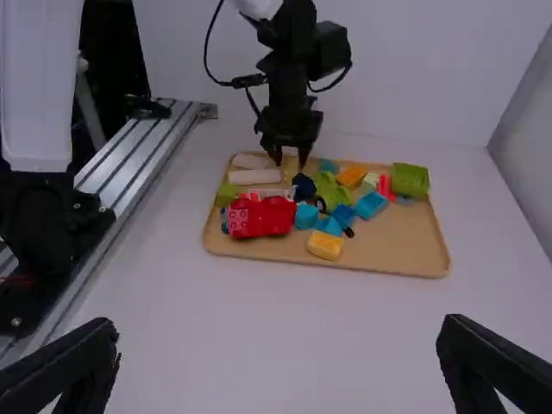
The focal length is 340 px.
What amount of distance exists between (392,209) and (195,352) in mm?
397

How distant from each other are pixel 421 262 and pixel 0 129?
1.765 ft

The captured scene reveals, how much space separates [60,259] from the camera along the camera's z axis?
0.400m

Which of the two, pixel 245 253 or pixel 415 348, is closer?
pixel 415 348

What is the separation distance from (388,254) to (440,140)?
395 mm

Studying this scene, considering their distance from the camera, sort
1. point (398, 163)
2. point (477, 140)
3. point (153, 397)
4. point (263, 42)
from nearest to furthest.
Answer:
point (153, 397) < point (263, 42) < point (398, 163) < point (477, 140)

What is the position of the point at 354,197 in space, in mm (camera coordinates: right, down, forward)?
(135, -24, 593)

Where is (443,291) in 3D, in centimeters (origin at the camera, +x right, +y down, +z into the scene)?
(23.7, 11.5, 47.7)

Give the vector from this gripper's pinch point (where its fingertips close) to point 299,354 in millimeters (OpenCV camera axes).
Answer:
(26, 137, 308)

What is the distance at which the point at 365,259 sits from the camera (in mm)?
511

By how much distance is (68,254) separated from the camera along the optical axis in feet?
1.340

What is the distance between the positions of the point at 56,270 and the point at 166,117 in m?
0.428

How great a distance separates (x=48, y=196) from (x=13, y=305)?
5.44 inches

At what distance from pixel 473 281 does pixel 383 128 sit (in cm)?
40.7

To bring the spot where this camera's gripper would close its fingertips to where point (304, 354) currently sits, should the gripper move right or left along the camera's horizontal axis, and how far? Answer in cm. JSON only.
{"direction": "right", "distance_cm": 3.2}

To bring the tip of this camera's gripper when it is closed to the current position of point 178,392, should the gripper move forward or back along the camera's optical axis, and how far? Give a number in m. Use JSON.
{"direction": "forward", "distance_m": 0.273}

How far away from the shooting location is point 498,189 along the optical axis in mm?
657

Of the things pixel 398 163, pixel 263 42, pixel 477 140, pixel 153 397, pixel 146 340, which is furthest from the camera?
pixel 477 140

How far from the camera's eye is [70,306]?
1.376 feet

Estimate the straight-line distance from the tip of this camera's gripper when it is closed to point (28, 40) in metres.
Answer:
0.330

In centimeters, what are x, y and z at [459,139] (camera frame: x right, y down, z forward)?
(41.4, -16.3, 76.3)

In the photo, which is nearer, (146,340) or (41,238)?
(41,238)

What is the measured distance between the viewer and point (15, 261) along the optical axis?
1.416 ft

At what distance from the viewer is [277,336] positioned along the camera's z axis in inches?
16.47

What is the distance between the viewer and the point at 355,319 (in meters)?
0.441

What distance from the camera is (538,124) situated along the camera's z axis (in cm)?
63.2
